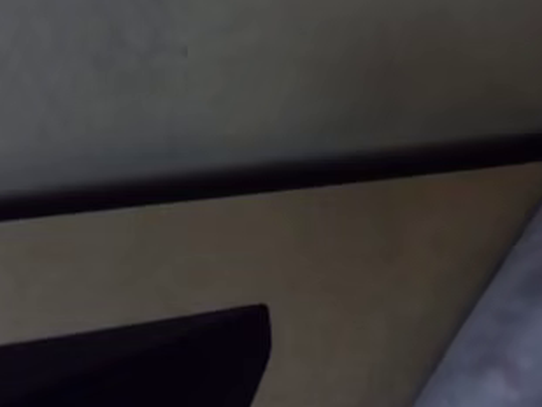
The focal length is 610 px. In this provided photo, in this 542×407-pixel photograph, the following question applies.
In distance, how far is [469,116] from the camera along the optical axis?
19.6 cm

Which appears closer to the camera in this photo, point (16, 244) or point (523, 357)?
point (523, 357)

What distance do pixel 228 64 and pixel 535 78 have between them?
3.78 inches

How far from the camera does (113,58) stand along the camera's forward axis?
0.548 ft

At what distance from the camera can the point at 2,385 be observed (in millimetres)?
56

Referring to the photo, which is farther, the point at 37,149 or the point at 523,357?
the point at 37,149

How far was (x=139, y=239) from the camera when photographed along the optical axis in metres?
0.20

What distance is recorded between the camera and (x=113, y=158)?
0.21 metres

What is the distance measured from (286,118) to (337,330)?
0.07 m

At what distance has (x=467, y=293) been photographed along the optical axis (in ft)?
0.57

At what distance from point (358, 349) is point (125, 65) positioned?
0.349ft

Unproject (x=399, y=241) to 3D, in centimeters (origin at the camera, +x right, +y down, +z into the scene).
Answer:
(3.9, 1.2, 18.4)

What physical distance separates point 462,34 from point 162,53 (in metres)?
0.09

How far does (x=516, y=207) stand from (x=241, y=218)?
0.290 ft

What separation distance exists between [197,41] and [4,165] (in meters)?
0.10

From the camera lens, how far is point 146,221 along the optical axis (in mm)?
203

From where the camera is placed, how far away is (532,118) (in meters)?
0.20

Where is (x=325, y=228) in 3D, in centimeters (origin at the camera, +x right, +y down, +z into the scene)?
(1.7, 0.8, 19.1)

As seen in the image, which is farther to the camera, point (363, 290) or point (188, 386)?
point (363, 290)

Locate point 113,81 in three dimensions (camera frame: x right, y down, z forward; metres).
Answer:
(-0.049, -0.035, 0.176)

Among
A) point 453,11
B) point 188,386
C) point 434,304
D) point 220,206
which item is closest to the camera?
point 188,386

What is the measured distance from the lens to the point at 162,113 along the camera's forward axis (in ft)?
0.63

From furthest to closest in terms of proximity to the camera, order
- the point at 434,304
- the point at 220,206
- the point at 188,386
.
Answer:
the point at 220,206, the point at 434,304, the point at 188,386
